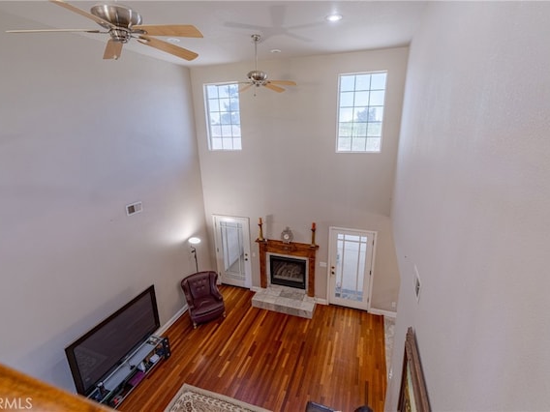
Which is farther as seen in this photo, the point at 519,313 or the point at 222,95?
the point at 222,95

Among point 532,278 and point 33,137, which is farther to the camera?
point 33,137

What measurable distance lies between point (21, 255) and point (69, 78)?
2292mm

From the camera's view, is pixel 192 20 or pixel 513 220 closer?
pixel 513 220

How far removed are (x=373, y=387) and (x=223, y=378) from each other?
243 cm

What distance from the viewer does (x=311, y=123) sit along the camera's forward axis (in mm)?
5219

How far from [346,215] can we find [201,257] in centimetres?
362

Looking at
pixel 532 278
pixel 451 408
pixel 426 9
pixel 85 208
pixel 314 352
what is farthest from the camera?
pixel 314 352

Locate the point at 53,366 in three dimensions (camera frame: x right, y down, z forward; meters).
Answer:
(-2.91, 2.12, 3.55)

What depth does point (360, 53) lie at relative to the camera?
4.62 m

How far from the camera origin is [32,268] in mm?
3261

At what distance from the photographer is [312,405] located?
3635 mm

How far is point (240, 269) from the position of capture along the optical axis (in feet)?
22.6

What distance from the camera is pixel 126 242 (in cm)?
447

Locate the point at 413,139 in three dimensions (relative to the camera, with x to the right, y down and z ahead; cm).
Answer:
(154, -73, 289)

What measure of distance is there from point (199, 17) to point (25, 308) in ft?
13.3

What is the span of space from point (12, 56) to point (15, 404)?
4.02 m

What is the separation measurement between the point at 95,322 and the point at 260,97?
16.0 ft

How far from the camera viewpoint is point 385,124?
479 cm

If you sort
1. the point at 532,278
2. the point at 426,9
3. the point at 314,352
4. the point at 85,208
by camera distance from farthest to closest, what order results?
1. the point at 314,352
2. the point at 85,208
3. the point at 426,9
4. the point at 532,278

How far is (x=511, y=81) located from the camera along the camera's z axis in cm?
90

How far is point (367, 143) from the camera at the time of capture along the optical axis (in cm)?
508

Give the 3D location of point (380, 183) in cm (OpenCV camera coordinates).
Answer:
(204, -44, 505)
